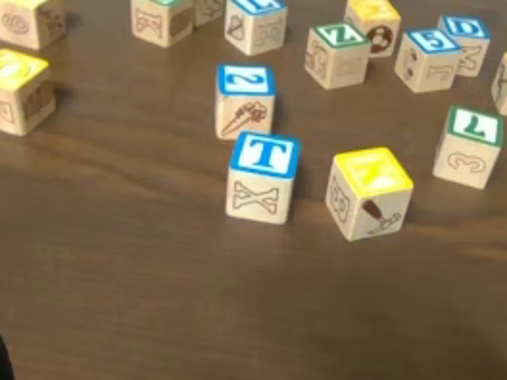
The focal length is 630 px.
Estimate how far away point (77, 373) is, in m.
0.228
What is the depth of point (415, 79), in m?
0.401
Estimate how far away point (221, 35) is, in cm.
42.8
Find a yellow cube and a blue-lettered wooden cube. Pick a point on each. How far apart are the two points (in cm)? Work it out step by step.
Yellow cube: pixel (369, 179), depth ≈ 28.6 cm
Blue-lettered wooden cube: pixel (262, 158), depth ≈ 28.6 cm
Difference across the image ≈ 5.0 cm
Depth difference = 28.6 - 28.6 = 0.0 cm
Distance = √(difference across the image² + depth difference²) = √(5.0² + 0.0²) = 5.0 cm
